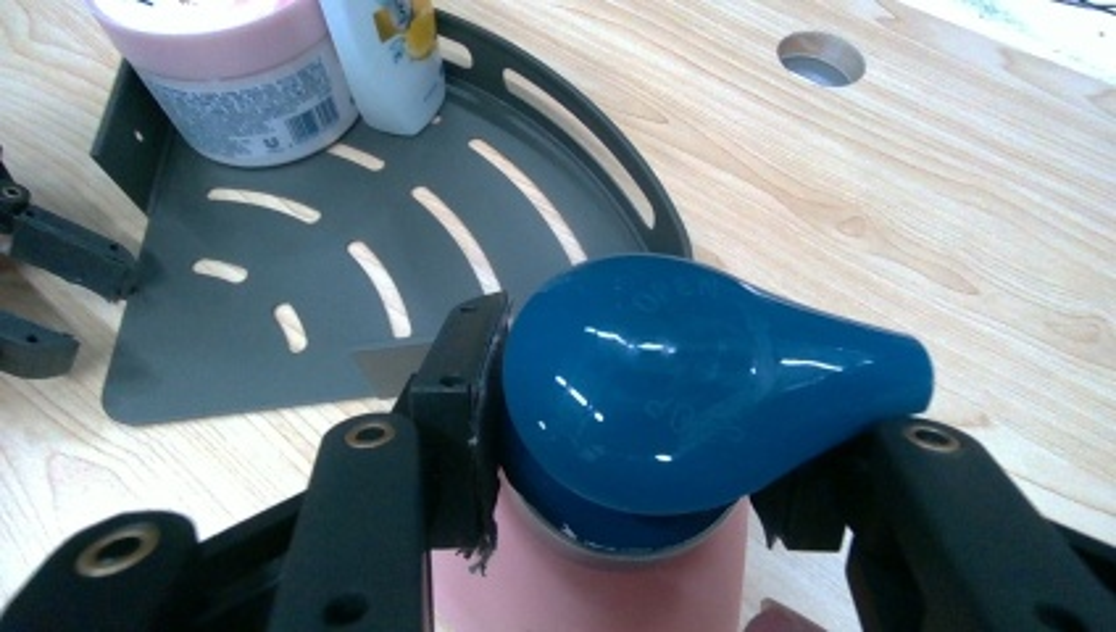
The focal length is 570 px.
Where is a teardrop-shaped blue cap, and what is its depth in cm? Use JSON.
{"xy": [685, 383], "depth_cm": 6.9}
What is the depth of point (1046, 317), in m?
0.245
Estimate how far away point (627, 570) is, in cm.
8.6
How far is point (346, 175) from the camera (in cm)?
27.1
